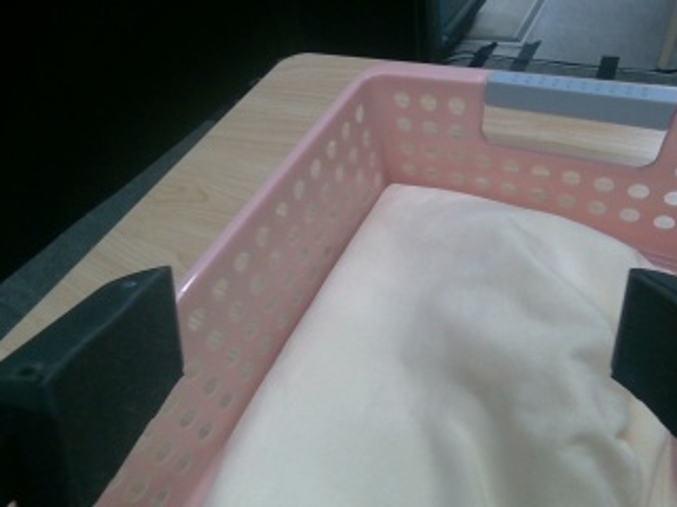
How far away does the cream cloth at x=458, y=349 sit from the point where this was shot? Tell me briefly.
Along the camera's viewing axis, the cream cloth at x=458, y=349 is 6.9in out.
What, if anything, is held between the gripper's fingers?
Nothing, the gripper is open
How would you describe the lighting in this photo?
The lighting is rather dim, with the upper left of the photo almost completely black.
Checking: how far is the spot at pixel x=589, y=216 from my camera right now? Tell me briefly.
The camera is separated from the spot at pixel x=589, y=216 by 9.0in.
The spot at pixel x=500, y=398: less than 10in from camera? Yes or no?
yes
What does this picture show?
A pink plastic basket with round holes and a grey handle sits on a light wooden surface with a cream cloth inside, seen between two dark gripper fingers.
